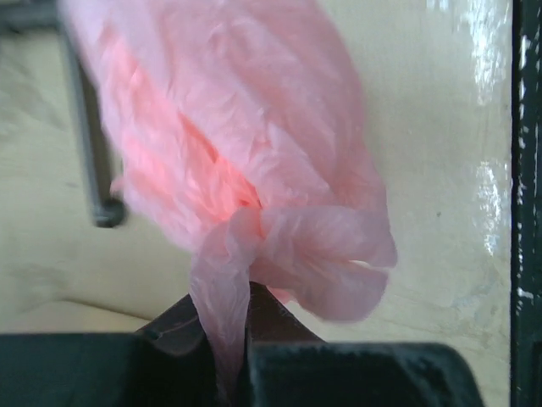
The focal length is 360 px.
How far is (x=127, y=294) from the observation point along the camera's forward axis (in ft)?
1.168

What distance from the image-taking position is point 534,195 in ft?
0.830

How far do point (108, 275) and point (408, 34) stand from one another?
0.334 metres

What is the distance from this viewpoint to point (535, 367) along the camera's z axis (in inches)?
10.98

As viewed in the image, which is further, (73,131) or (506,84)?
(73,131)

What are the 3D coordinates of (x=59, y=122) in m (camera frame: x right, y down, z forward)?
(-0.196, -0.075, 0.328)

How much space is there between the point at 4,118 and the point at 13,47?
0.222 ft

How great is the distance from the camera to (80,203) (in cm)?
34.4

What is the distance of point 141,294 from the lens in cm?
35.2

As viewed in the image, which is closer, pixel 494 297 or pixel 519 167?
pixel 519 167

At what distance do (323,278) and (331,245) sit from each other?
0.012 metres

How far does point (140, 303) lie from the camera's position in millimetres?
355

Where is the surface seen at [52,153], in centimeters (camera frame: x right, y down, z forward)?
(-20.8, -4.7, 33.8)

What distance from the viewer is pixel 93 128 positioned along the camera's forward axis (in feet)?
1.001

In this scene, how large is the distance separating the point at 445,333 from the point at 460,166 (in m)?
0.134

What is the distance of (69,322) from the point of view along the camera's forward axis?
1.055ft

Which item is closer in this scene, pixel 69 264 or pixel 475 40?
pixel 475 40
